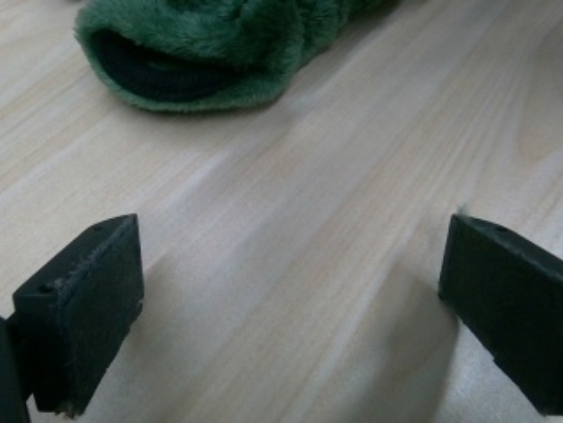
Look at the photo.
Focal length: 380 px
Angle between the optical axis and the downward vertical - 27 deg
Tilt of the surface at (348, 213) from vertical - 90 deg
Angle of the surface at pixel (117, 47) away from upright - 68 deg
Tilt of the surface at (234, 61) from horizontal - 84 deg
